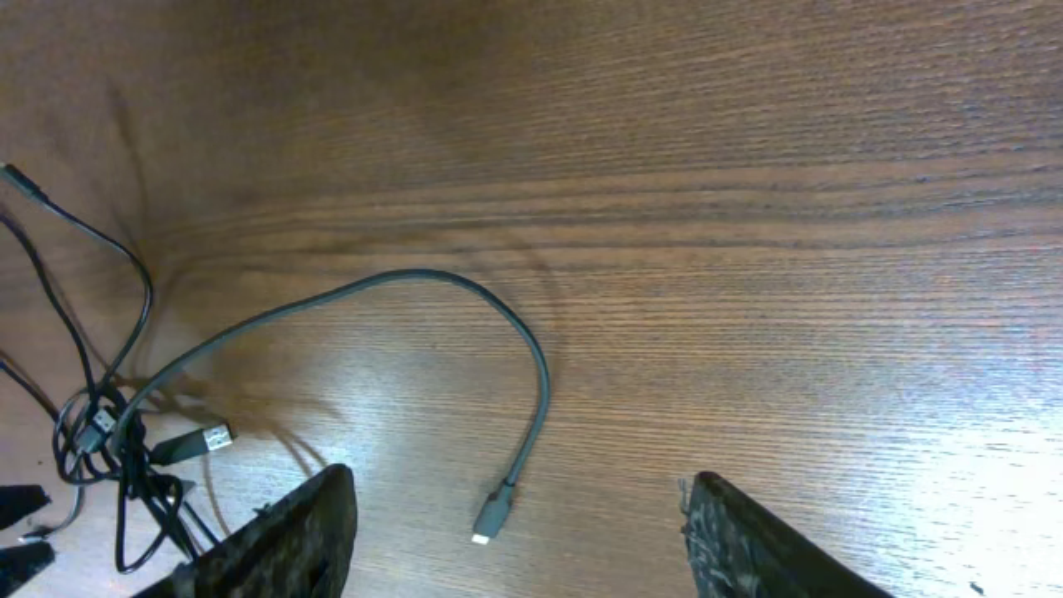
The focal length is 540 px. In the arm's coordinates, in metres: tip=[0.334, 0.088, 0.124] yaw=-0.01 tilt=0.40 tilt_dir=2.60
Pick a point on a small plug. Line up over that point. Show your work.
Small plug: at (492, 515)
Spot straight below the gripper: (640, 314)
Error right in the picture ~ -0.066 m
Error up in the picture ~ -0.109 m
Picture right, in the arm's axes = (cos(yaw), sin(yaw)) = (cos(-0.01), sin(-0.01)) = (1.000, -0.010)
Picture up, in the arm's axes = (-sin(yaw), cos(yaw)) = (0.010, 1.000)
Move = error right * picture right + error up * picture up = -0.066 * (1.000, -0.010) + (-0.109) * (0.010, 1.000) = (-0.067, -0.108) m
New position = tip + move = (0.334, 0.088) + (-0.067, -0.108) = (0.267, -0.020) m
Distance to move = sqrt((-0.067)**2 + (-0.108)**2) = 0.127 m
Lined up already (within 0.02 m)? 0.127 >= 0.02, so no
